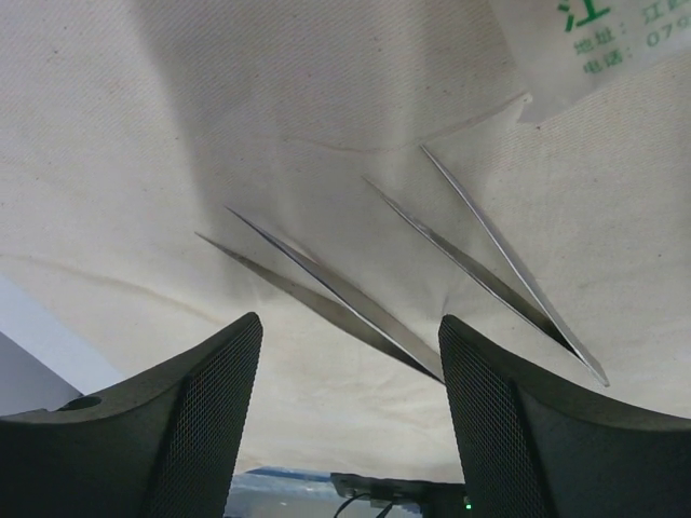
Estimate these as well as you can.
Which way should the camera pan to push the white printed packet at 572,45 further from the centre of the view, left or right? Answer in JSON. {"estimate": "left"}
If the white printed packet at 572,45 and the thin metal instrument at 512,258 swapped places, would the white printed packet at 572,45 end up closer to the camera than it is now? Answer in JSON. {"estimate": "no"}
If someone accidentally deleted half the image and the thin metal instrument at 512,258 vanished, which half went, right or left? Answer in JSON. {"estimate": "right"}
